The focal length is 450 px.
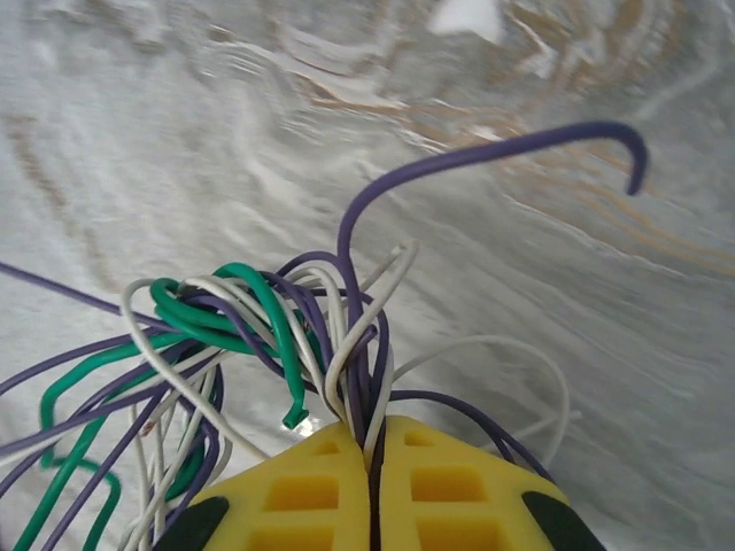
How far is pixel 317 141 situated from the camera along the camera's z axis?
146 millimetres

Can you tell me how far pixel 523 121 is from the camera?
0.396ft

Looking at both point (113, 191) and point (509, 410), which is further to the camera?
point (113, 191)

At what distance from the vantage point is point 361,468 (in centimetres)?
7.4

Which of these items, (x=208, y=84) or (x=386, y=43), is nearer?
(x=386, y=43)

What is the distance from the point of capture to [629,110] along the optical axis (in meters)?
0.110

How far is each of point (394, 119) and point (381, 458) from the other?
0.098 metres

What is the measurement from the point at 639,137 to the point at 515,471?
87 mm

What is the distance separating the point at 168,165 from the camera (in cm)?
17.3

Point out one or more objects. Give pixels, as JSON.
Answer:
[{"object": "cables", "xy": [248, 328]}]

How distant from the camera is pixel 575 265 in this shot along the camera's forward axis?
0.372 feet

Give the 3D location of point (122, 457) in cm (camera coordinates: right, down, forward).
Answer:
(-9.7, 7.2, 17.5)

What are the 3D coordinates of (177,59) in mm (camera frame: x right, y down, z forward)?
(-75, -85, 174)

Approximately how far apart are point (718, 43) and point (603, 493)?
110 mm

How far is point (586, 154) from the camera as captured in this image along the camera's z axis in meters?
0.114

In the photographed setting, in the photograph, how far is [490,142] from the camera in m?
0.123

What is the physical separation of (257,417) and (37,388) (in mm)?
121

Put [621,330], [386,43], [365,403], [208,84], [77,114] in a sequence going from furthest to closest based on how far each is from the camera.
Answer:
[77,114], [208,84], [386,43], [621,330], [365,403]
